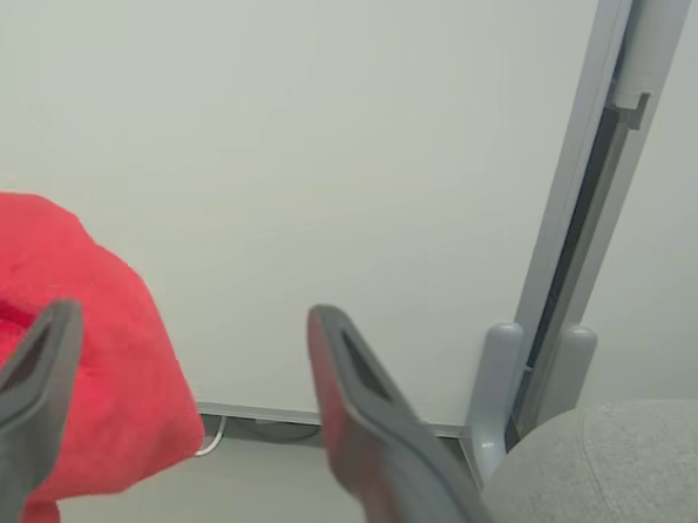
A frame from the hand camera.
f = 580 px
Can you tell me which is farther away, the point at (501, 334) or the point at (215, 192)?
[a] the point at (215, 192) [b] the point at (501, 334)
b
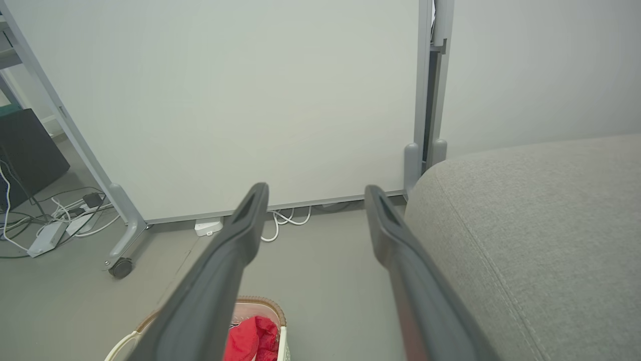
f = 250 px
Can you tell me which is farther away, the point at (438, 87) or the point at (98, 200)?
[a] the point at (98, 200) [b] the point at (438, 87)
a
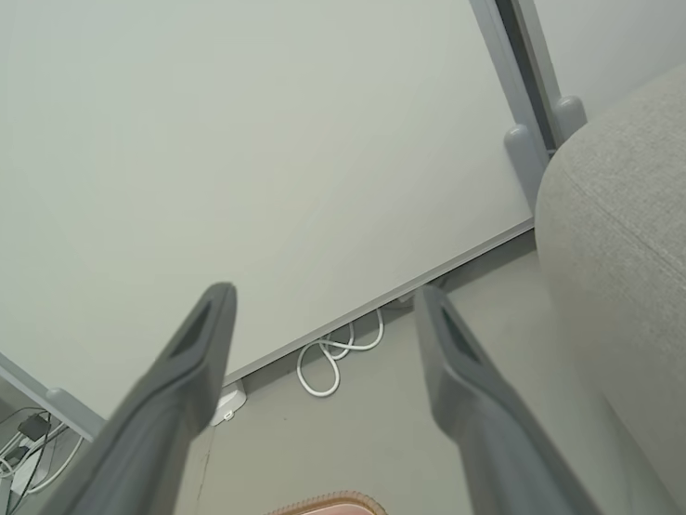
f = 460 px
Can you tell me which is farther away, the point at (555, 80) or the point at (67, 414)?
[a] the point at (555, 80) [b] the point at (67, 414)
b
